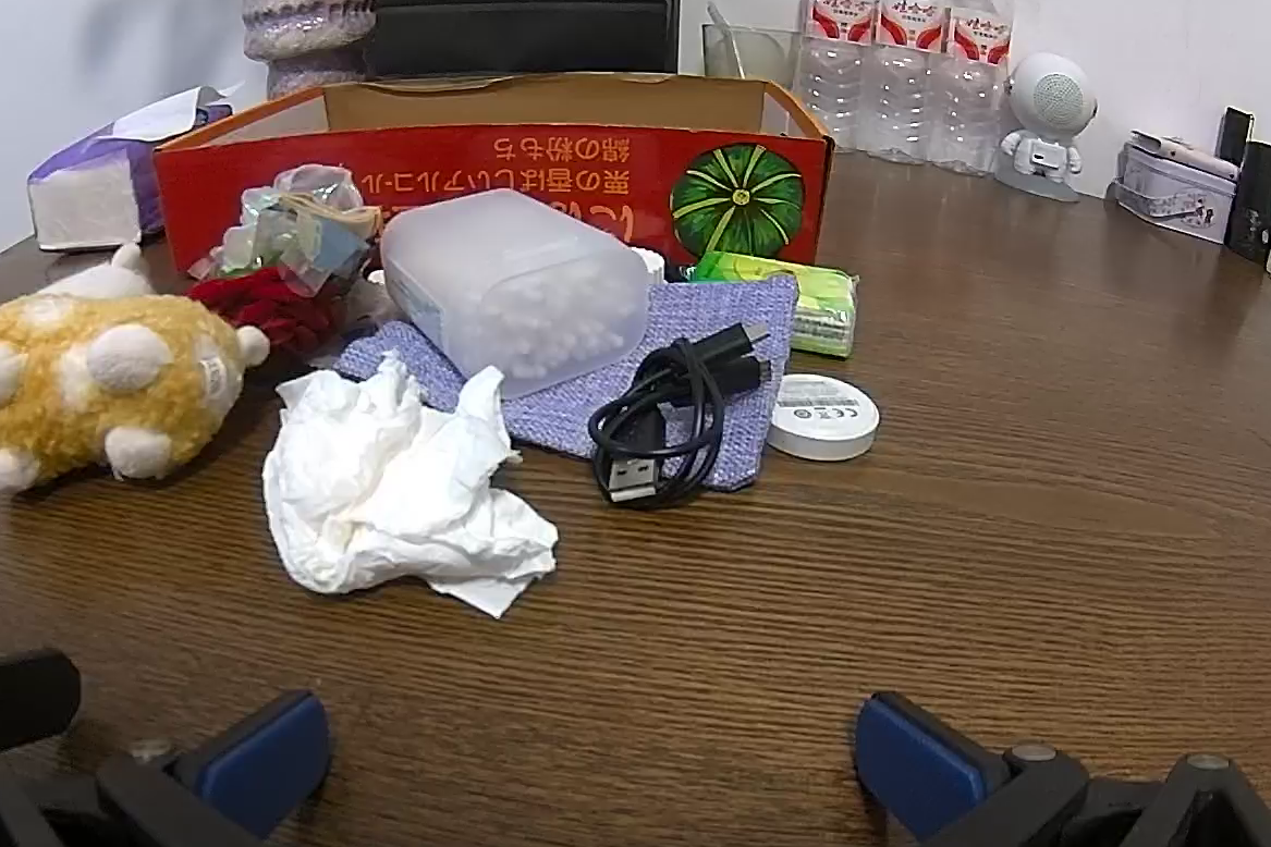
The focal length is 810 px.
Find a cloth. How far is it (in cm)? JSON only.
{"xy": [377, 486], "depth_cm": 19.1}
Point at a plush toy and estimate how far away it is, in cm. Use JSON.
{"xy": [93, 368], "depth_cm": 20.1}
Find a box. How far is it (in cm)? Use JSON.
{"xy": [686, 166], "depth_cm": 33.0}
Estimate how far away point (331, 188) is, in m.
0.321
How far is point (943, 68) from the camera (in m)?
0.586
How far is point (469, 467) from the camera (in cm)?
19.1
